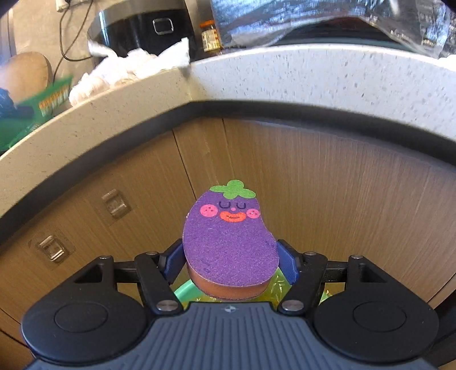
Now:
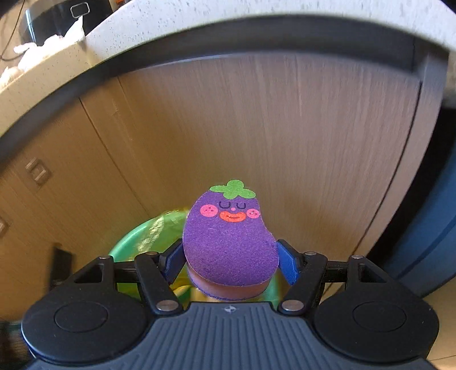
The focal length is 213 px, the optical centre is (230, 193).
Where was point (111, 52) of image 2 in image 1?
[229, 94]
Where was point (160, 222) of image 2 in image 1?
hidden
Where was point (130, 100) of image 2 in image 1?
[235, 147]
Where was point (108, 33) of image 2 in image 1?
[230, 72]
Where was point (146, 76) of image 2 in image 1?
[266, 132]
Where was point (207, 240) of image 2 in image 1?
moved
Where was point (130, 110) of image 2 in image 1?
[231, 157]
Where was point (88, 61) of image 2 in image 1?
[189, 93]
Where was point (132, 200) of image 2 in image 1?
hidden
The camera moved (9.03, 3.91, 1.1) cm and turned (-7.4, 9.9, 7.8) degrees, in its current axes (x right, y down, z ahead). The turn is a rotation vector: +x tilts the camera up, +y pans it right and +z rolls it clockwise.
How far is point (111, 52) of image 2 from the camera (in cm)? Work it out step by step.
In image 1: (229, 94)
Lens distortion: too large to triangulate
Estimated depth ≈ 18.3 cm
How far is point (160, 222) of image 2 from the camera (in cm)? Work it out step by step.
In image 1: hidden, so can't triangulate
Estimated depth ≈ 38.4 cm
